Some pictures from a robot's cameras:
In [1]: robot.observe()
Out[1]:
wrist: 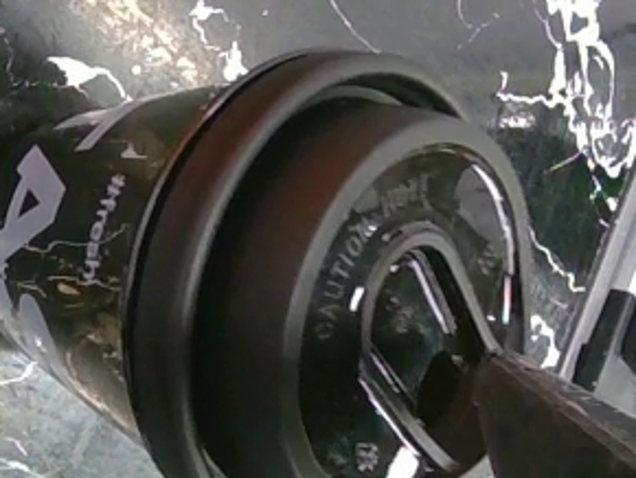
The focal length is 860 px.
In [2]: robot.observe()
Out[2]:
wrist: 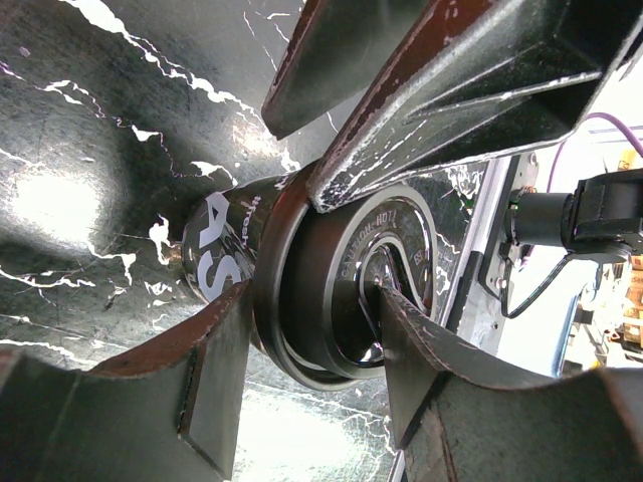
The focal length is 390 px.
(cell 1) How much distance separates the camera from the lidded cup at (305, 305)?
about 0.12 m
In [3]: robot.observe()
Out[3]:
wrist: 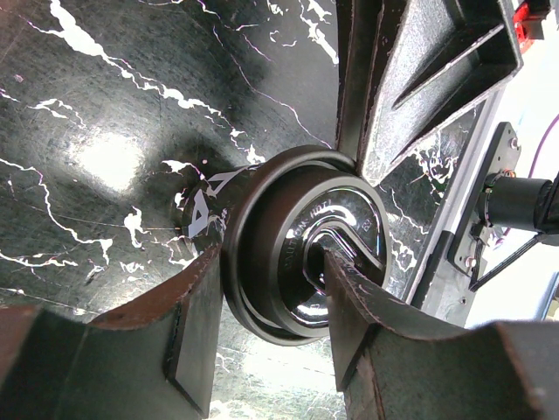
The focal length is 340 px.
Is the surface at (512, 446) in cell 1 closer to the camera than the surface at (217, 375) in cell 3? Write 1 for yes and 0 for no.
1
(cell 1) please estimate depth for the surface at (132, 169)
about 0.14 m
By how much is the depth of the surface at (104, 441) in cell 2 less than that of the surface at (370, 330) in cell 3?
0.03 m
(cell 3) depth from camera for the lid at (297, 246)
about 0.13 m
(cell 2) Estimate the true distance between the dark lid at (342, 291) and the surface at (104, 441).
about 0.09 m
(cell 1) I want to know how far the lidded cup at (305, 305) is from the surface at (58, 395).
about 0.13 m
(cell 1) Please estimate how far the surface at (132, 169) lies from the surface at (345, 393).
about 0.05 m
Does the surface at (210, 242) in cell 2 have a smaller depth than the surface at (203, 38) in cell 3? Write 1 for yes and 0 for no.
1
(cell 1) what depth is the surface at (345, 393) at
about 0.14 m
